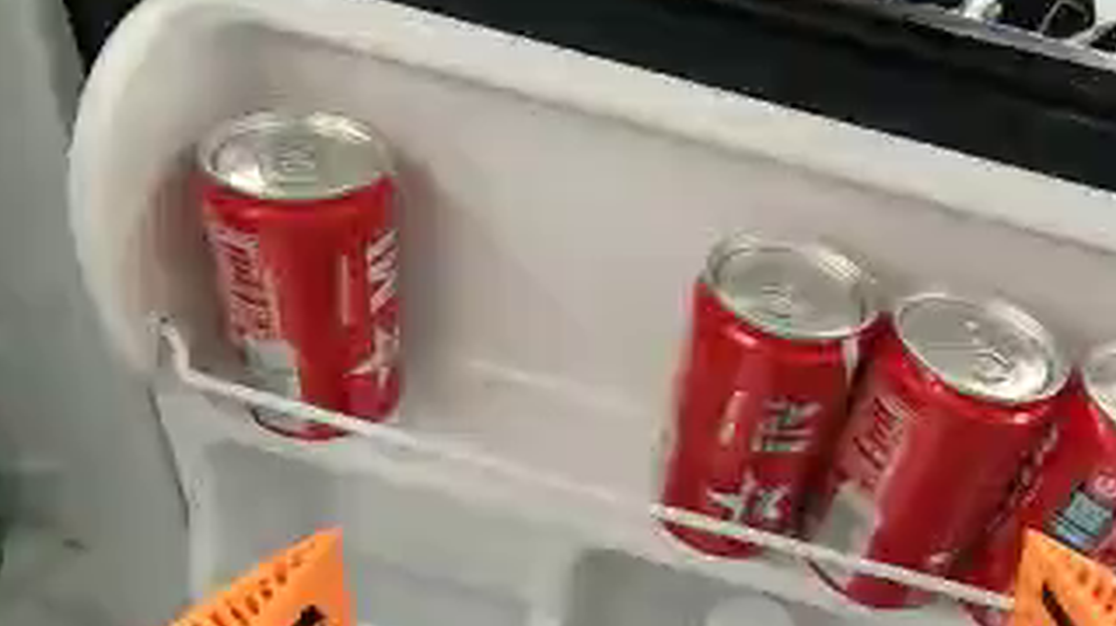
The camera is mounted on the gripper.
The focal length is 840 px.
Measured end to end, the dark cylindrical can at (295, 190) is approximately 9.3 cm.
